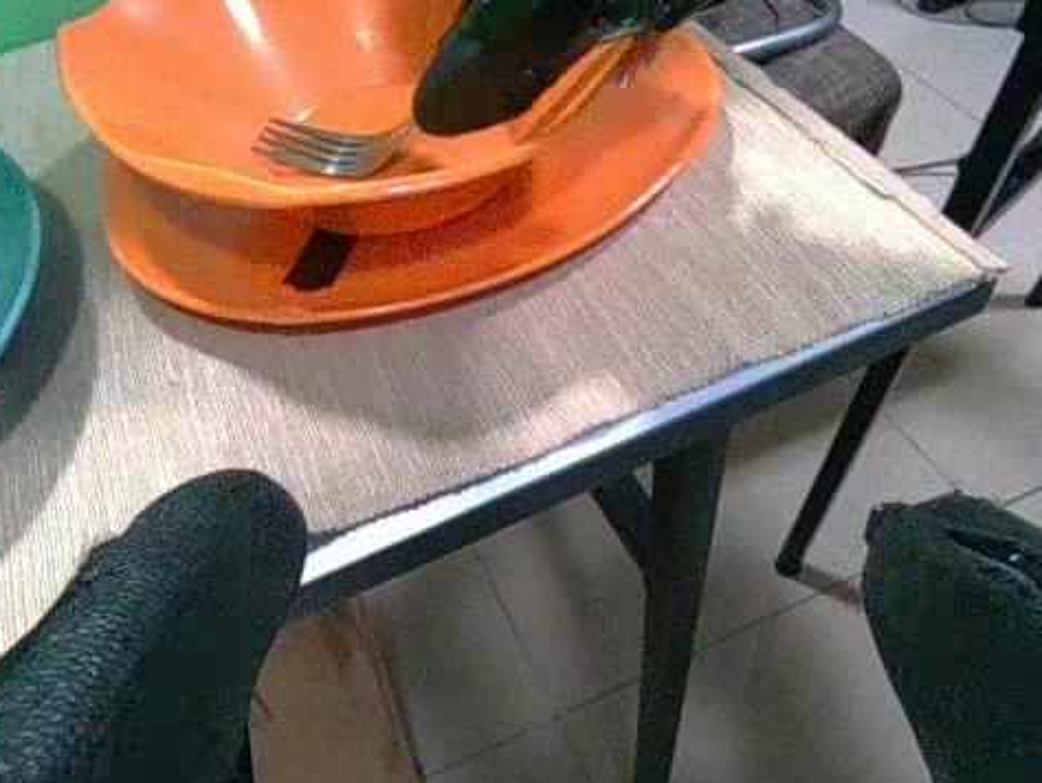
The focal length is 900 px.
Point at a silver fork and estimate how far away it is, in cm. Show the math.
Pixel: (324, 152)
Edges: (253, 147), (396, 149)
Span in the image = √((396 - 253)² + (149 - 147)²) = 143 px
Real span ≈ 5.0 cm
Distance = focal length · real span / span in the image = 900 · 5.0 / 143 = 31.5 cm
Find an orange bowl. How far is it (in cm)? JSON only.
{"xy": [308, 16], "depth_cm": 32.9}
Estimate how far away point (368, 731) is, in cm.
64.4
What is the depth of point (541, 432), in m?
0.243
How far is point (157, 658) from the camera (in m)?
0.067
